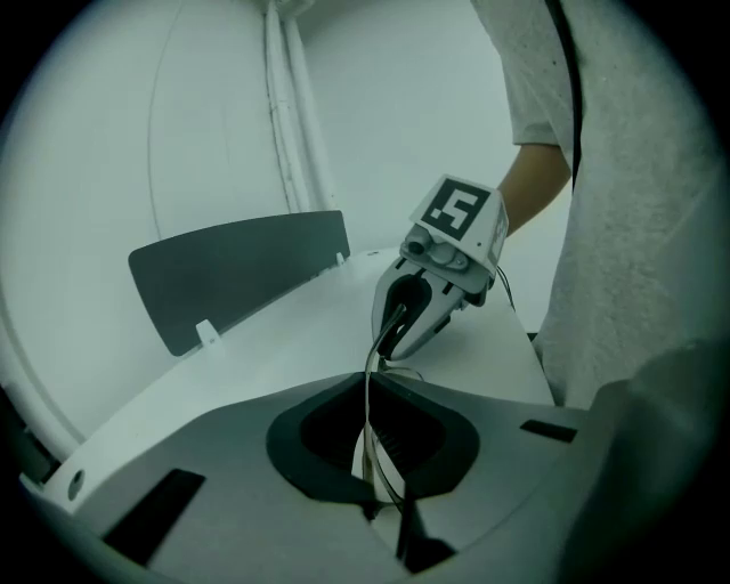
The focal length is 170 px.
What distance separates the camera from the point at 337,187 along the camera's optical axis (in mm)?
856

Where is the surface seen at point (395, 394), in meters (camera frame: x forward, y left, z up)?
(0.077, -0.014, -0.051)

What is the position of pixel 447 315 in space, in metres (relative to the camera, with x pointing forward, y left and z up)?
(0.161, -0.080, -0.025)

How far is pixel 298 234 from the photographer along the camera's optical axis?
23.71 inches

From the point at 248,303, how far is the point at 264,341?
188 mm

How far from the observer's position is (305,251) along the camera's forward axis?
639mm

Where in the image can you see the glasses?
(365, 423)

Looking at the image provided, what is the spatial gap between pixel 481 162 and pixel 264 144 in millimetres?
1032

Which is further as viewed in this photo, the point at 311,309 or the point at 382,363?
the point at 311,309

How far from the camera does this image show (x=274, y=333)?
0.328 m

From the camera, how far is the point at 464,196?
0.445 feet

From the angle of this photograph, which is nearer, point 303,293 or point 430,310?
point 430,310

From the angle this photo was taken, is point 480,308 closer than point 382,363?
No

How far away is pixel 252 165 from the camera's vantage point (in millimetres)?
526

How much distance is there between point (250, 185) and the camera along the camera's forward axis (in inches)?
20.91

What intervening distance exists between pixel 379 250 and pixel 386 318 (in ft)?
2.675

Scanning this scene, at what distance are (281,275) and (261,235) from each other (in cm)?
14.3

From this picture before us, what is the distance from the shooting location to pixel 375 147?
2.458ft
